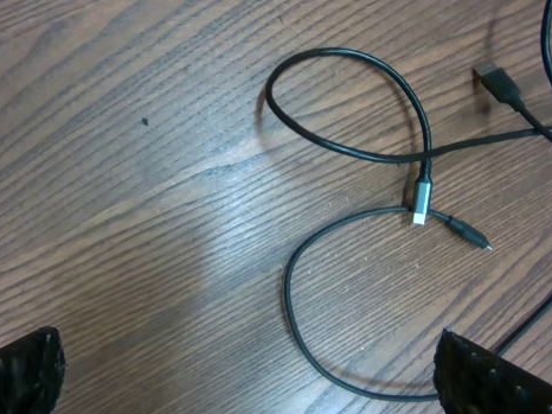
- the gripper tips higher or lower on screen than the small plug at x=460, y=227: Lower.
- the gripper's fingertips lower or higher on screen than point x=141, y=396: Higher.
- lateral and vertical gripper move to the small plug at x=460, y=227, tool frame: Right by 15 cm and down by 6 cm.
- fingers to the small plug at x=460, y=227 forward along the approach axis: 17 cm.
